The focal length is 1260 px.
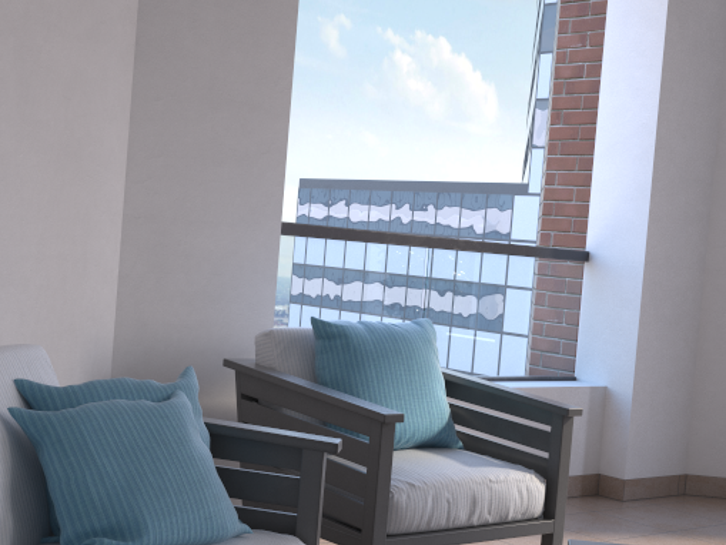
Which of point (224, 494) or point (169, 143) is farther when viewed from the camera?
point (169, 143)

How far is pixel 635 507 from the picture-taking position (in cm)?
544

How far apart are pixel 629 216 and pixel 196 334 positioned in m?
2.32

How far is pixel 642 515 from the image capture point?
527 centimetres

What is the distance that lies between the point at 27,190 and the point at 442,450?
1541 millimetres

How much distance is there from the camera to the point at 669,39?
5533mm

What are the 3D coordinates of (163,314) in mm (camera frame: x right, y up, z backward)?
(-628, -134, -4054)

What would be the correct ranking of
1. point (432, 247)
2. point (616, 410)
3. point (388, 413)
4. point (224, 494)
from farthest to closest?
1. point (616, 410)
2. point (432, 247)
3. point (388, 413)
4. point (224, 494)

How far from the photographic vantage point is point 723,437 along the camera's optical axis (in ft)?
19.1

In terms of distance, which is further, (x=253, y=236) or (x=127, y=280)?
(x=253, y=236)

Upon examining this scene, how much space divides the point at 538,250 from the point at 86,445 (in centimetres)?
341

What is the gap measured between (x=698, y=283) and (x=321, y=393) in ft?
9.12

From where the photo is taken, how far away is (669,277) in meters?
5.65

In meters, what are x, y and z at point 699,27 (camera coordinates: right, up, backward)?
(1.52, 1.11, -5.66)

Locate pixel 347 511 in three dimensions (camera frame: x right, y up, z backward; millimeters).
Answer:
(-43, -662, -3497)

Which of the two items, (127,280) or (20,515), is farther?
(127,280)

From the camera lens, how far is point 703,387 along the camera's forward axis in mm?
5820

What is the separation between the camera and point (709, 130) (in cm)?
576

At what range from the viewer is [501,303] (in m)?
5.48

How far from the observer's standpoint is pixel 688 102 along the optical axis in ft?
18.5

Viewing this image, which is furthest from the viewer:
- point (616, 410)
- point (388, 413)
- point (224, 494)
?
point (616, 410)

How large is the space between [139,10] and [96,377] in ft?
3.68

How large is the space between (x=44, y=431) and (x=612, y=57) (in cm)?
394
